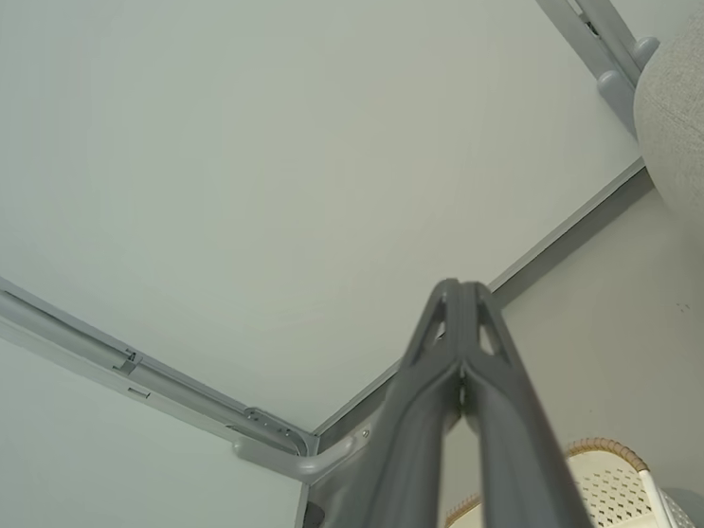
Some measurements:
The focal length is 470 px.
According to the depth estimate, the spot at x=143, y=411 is 90.4cm from the camera.
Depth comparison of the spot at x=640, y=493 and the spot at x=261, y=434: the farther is the spot at x=261, y=434.
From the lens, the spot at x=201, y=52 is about 70.2cm away.
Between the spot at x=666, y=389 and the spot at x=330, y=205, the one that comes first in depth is the spot at x=666, y=389.
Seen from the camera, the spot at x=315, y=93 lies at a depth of 71.2cm.
